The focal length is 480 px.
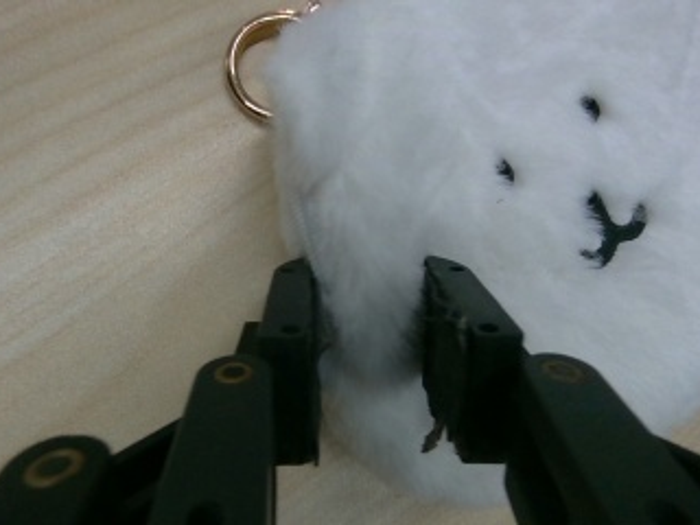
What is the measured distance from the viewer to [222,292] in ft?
0.361

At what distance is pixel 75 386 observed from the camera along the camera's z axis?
9.9cm

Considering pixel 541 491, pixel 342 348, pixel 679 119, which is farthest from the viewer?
pixel 679 119

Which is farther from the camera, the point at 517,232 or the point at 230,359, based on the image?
the point at 517,232

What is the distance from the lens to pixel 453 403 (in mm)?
78

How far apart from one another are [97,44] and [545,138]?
10.8 cm

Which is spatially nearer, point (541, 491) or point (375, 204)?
point (541, 491)

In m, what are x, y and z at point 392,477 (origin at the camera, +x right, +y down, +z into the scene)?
(0.009, 0.046, 0.102)

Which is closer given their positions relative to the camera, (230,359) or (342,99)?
(230,359)

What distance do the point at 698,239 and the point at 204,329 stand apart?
12.0 cm

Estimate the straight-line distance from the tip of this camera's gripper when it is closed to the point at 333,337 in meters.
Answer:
0.023

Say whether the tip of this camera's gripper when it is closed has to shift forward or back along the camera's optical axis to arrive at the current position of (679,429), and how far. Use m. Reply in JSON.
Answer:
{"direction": "forward", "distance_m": 0.027}

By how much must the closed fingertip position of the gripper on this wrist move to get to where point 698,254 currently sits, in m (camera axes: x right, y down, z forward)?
(0.078, -0.008, 0.003)

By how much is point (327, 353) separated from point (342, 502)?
45 mm

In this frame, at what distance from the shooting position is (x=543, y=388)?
6.5 centimetres

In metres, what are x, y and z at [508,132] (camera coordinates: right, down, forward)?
(0.037, -0.030, 0.112)

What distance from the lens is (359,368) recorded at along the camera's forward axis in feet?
0.311

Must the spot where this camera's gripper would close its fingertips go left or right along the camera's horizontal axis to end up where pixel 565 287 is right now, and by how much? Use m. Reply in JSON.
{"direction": "right", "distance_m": 0.044}

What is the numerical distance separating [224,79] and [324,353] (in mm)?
71

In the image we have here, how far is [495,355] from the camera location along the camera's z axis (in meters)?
0.072

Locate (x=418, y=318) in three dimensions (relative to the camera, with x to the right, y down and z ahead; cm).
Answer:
(1.4, 1.1, 9.7)

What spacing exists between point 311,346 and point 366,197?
0.121 ft

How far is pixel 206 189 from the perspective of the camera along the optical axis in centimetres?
11.1

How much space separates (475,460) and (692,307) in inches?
2.88

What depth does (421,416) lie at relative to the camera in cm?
9.8

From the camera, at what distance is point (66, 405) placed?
9.8 cm

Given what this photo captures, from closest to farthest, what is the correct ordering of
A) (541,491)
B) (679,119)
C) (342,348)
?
(541,491)
(342,348)
(679,119)
